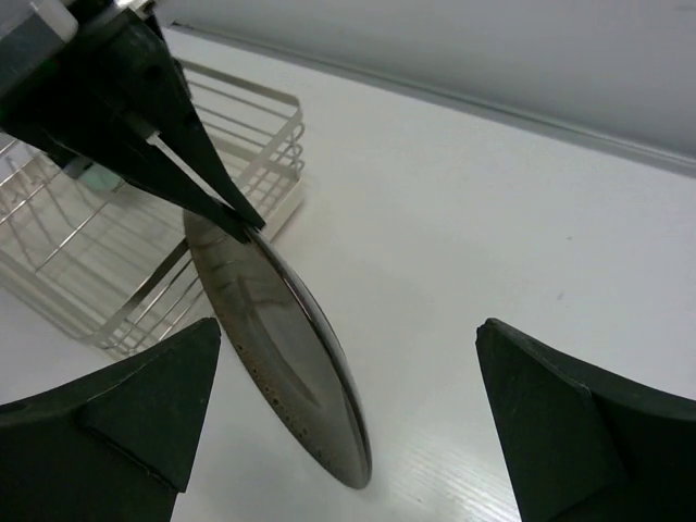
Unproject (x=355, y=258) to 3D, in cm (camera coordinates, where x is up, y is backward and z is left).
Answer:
(0.9, -49.5, 0.1)

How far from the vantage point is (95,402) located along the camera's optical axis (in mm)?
78

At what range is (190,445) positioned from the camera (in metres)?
0.12

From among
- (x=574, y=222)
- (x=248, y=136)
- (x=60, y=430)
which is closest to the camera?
(x=60, y=430)

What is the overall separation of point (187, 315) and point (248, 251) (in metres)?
0.26

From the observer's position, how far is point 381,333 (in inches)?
17.54

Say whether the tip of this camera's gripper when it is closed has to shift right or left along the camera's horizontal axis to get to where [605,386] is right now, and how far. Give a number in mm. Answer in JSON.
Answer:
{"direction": "right", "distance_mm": 53}

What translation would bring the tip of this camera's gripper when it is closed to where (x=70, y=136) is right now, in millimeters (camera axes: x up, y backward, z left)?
(71, -12, 106)

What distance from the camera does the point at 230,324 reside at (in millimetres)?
321

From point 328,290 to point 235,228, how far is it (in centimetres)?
24.9

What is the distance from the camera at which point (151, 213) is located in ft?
1.80

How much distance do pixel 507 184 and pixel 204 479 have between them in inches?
18.12

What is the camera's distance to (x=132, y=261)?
1.682ft

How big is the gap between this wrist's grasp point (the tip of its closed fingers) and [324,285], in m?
0.34

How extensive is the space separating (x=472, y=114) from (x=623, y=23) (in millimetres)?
192

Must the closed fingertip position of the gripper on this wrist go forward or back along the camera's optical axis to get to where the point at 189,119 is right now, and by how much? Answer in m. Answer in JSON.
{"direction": "forward", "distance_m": 0.041}

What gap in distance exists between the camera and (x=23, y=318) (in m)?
0.51

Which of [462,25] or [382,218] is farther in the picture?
[462,25]

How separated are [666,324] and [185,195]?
0.45m

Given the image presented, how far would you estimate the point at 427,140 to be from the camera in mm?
574

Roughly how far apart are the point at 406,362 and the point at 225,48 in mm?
637

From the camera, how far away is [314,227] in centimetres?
52.3

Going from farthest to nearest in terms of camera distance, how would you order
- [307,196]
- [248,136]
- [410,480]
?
1. [248,136]
2. [307,196]
3. [410,480]

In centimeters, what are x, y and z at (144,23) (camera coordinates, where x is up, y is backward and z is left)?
(9.1, -15.8, 7.9)

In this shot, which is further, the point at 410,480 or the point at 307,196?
the point at 307,196

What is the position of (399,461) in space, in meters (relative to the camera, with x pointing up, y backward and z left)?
(-0.176, -0.383, -0.039)

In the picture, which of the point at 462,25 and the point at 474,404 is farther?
the point at 462,25
